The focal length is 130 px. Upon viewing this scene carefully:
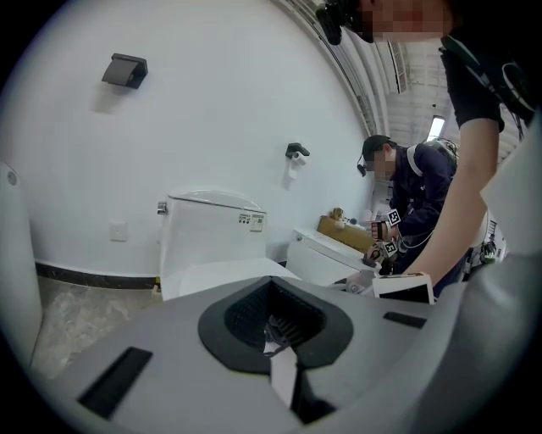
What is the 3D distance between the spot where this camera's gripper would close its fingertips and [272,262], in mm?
353

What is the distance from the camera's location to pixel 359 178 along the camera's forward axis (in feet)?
6.895

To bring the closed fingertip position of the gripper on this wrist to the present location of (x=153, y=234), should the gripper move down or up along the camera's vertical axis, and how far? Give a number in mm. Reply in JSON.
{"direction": "down", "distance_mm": 42}

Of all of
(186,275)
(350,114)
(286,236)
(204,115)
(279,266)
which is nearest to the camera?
(186,275)

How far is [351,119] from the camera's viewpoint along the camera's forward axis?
146.3 centimetres

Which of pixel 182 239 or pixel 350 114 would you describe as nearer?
pixel 182 239

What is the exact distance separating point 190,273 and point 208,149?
59.0cm

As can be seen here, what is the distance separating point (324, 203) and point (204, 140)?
135.1cm

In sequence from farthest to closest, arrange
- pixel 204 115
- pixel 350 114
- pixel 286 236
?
pixel 350 114, pixel 286 236, pixel 204 115

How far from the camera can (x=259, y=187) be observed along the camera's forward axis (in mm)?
838

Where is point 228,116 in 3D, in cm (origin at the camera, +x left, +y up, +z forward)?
(23.6, 54.3, 57.9)

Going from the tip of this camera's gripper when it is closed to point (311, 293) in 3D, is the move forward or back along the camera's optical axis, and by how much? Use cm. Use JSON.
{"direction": "back", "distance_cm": 3.4}

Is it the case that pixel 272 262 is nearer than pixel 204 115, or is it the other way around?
pixel 272 262

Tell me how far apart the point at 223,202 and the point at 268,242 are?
26.67 inches

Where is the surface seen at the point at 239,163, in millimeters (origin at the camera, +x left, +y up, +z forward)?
(188, 306, 704)

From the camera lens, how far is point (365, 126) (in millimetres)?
1766

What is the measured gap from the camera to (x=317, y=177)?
1.225 meters

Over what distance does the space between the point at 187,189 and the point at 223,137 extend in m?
0.438

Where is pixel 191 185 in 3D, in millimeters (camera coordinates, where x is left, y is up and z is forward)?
(402, 153, 577)

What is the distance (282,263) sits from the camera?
1.197 m

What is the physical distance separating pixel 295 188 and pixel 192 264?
934 millimetres

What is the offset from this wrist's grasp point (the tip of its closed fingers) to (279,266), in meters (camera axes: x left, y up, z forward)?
(-0.022, -0.127, 0.322)

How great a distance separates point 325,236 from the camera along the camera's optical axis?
112.1 centimetres

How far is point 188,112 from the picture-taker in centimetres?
45.1

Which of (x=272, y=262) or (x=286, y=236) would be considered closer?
(x=272, y=262)

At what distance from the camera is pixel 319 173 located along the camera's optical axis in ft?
4.062

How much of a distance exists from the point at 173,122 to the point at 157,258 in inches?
27.30
